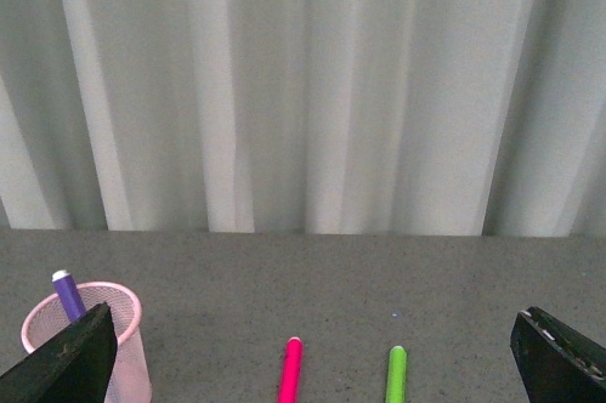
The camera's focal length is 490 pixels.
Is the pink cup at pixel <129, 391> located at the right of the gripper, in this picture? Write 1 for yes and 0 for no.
0
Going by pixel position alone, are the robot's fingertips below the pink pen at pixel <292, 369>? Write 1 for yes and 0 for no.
0.
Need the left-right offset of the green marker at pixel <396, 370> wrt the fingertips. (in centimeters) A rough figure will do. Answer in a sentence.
The arm's lateral step to align the jaws with the green marker at pixel <396, 370> is 11 cm to the right.
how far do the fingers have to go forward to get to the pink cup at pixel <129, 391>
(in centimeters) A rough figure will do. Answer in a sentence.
Counting only the direction the gripper points, the pink cup at pixel <129, 391> is ahead of the jaw tips by 18 cm.
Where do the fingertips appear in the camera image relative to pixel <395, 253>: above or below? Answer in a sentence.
The fingertips appear below pixel <395, 253> in the camera image.
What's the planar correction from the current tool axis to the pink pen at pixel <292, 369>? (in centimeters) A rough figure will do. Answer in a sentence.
The gripper should go 1 cm to the right and 27 cm down.
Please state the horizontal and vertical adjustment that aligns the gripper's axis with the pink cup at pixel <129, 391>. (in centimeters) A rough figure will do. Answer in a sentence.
It's 11 cm to the left and 24 cm down in the gripper's frame.
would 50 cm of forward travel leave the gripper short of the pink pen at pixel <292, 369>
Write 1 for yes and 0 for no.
0
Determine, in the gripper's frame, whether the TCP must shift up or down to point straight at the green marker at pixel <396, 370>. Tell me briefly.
It's down.
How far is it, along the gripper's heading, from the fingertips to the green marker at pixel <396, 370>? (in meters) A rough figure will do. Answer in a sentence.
Only counting the approach direction, the green marker at pixel <396, 370> is forward of the fingertip plane by 0.23 m.
